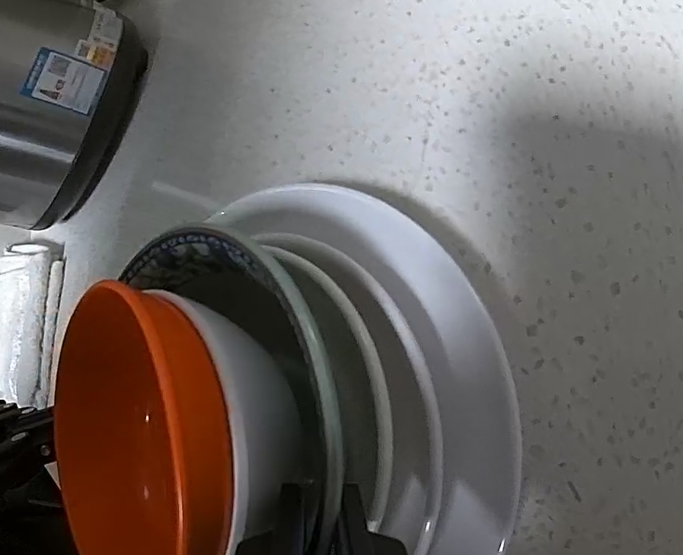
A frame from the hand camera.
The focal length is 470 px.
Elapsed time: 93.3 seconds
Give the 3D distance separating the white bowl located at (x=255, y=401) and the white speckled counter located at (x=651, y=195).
0.134 m
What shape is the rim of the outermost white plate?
Round
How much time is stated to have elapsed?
The elapsed time is 93.3 seconds.
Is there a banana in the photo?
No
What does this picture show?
A stack of nested bowls and plates, with an orange bowl at the front, sits on a speckled white counter near a metallic appliance.
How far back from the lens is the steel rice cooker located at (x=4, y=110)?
0.262 m
